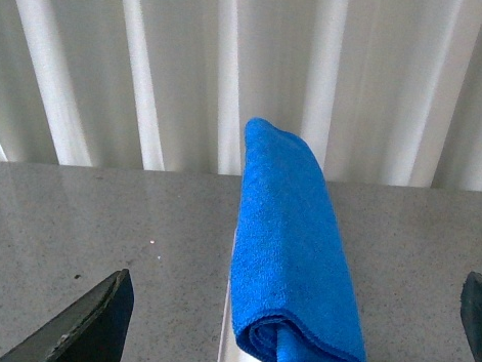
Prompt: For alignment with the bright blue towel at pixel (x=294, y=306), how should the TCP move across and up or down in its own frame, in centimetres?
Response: right 2cm, down 14cm

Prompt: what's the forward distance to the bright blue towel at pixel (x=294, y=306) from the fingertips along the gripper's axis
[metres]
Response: roughly 0.14m

